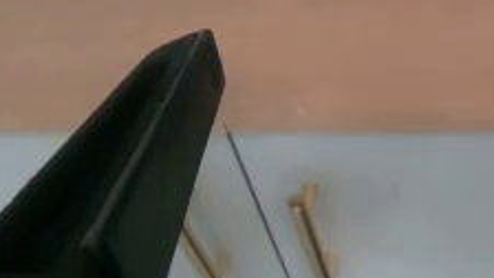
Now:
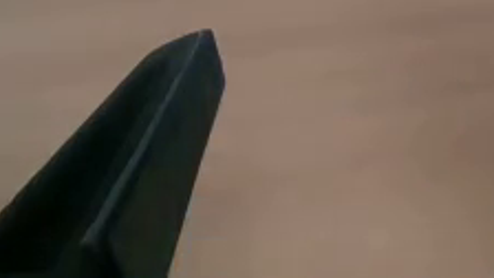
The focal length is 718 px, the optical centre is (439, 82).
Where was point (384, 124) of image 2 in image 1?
out of view
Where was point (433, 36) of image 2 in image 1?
out of view
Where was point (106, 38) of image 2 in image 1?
out of view
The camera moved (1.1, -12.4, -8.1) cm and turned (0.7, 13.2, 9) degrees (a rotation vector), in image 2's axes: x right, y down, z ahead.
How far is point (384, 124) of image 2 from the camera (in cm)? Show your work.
Match in image 1: out of view, so can't triangulate
Depth by eye ≈ 53.1 cm
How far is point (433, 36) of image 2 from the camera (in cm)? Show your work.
Match in image 1: out of view, so can't triangulate
Depth by eye ≈ 59.5 cm
